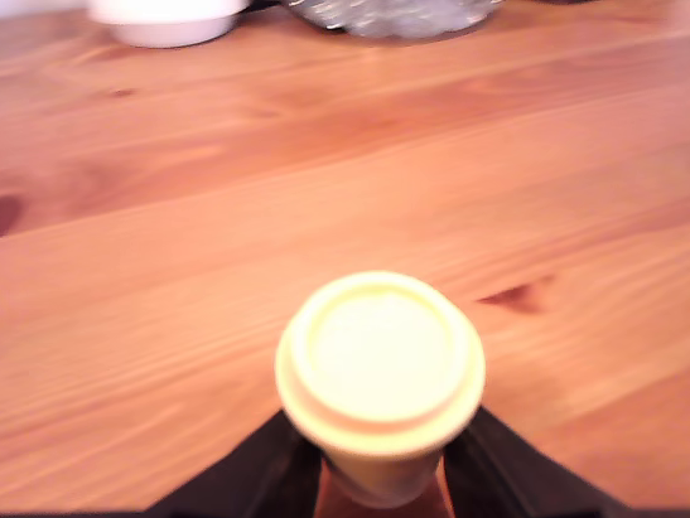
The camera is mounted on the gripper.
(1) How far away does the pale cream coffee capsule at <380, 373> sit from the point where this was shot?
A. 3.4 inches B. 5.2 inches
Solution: A
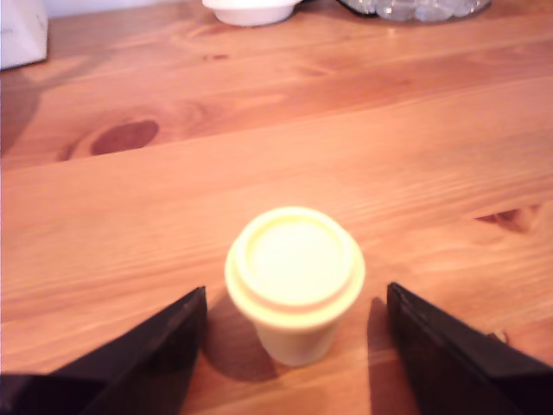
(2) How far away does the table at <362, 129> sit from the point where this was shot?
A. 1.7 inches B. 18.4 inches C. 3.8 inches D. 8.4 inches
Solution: D
